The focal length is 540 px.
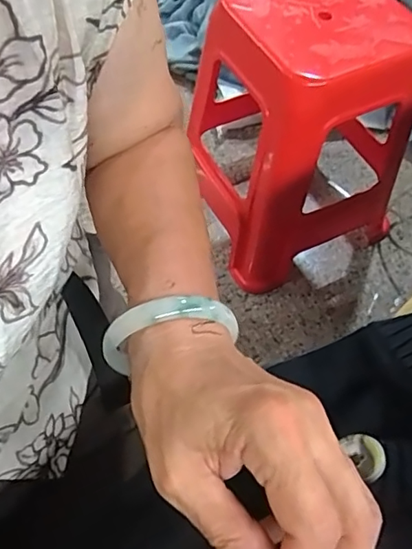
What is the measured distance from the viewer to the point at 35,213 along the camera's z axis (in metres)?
0.272

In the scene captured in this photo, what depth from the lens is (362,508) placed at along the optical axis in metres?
0.207

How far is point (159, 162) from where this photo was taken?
0.346 meters

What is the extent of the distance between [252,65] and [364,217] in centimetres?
51.0

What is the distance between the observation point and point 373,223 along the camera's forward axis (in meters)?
1.299

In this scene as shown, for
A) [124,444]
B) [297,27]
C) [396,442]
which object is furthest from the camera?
[297,27]

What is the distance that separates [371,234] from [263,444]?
1220 mm

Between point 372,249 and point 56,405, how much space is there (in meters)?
1.073

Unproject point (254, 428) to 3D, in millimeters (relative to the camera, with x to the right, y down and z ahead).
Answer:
(18, 58, 202)

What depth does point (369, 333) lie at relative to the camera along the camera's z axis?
1.064 ft

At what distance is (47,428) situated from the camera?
39.6 cm

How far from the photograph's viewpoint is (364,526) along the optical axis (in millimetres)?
206

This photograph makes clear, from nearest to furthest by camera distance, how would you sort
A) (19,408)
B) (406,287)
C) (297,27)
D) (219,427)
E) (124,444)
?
(219,427), (19,408), (124,444), (297,27), (406,287)

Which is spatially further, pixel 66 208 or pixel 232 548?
pixel 66 208

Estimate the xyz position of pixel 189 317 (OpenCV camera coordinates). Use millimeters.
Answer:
(-8, 21, 262)

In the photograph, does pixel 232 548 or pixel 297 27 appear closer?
pixel 232 548

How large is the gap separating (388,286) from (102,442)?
38.33 inches

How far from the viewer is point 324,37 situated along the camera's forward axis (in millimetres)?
934

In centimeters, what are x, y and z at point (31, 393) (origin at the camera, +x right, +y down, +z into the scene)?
(-12.2, 8.3, 37.6)

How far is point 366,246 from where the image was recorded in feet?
4.381

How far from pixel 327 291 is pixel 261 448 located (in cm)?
108.1

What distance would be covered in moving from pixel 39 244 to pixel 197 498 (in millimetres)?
149

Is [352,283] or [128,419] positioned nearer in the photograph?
[128,419]
